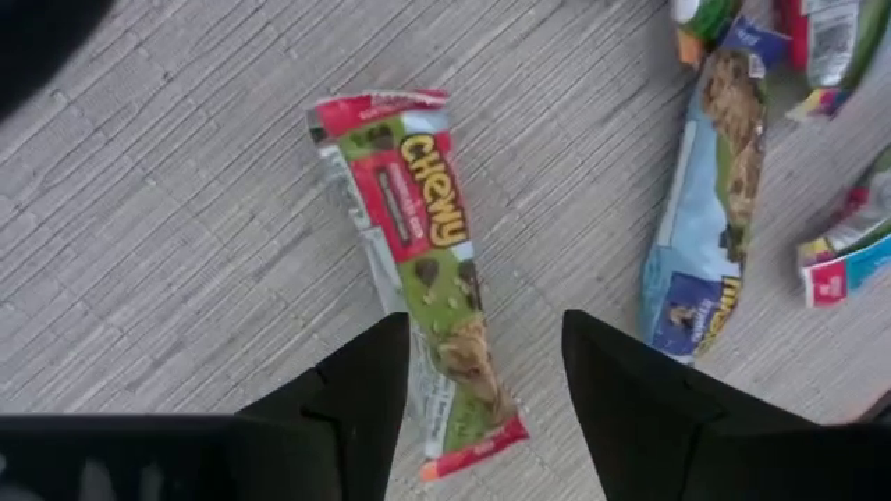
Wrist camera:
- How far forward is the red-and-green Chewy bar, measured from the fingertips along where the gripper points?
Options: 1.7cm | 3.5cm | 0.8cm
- 3.5cm
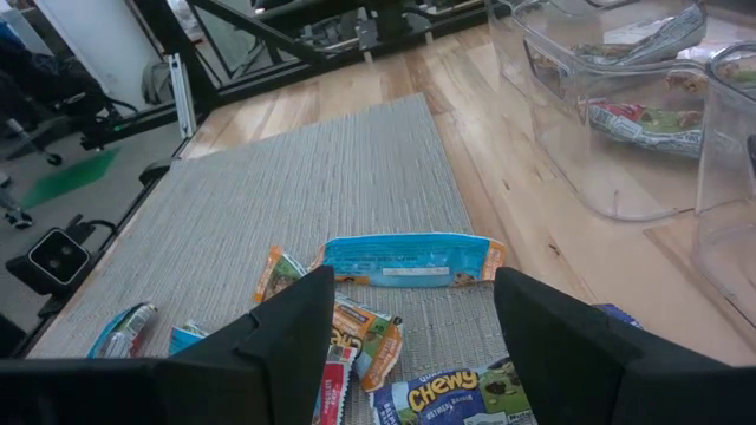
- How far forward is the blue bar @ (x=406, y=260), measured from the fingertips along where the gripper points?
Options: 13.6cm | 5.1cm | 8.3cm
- 13.6cm
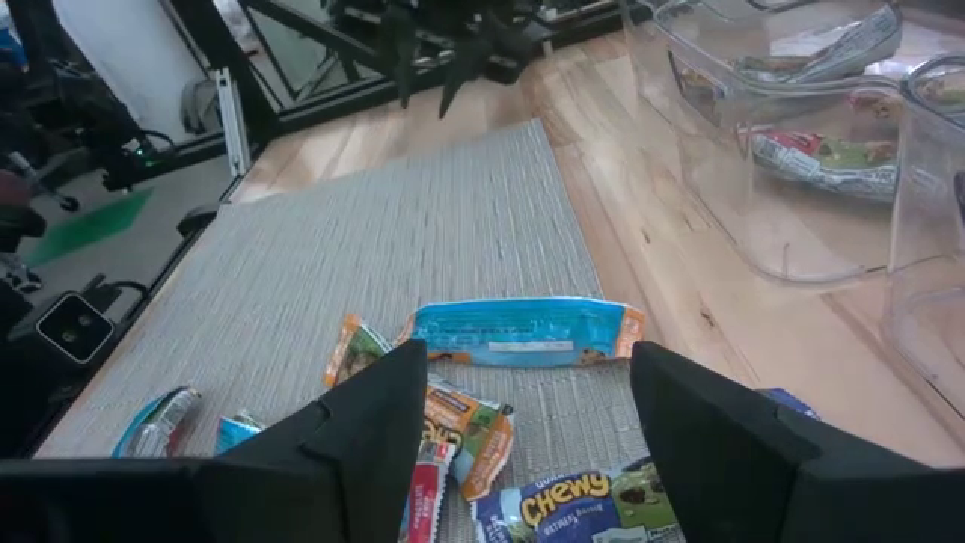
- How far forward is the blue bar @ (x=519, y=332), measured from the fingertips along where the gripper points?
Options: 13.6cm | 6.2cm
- 13.6cm
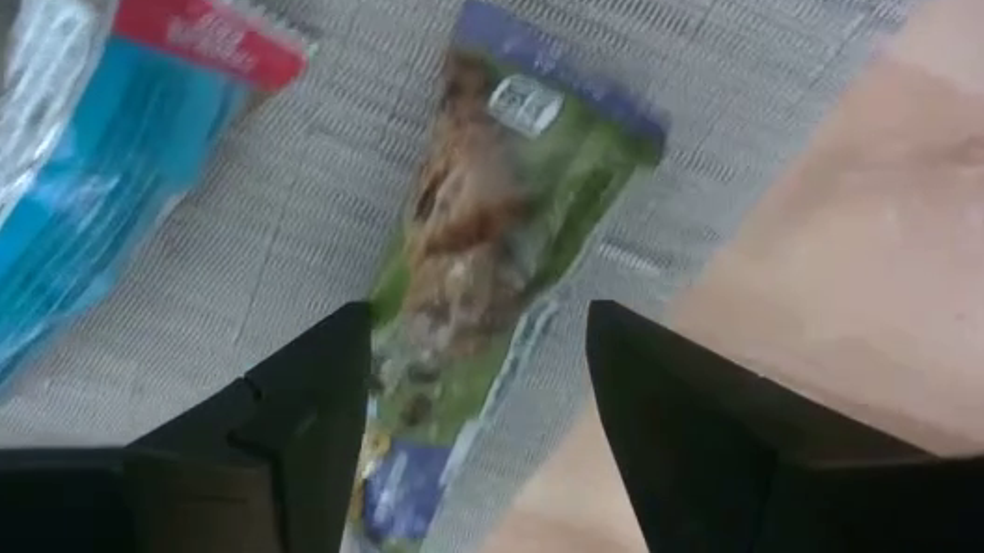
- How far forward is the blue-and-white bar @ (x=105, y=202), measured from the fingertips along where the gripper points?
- 0.8cm.
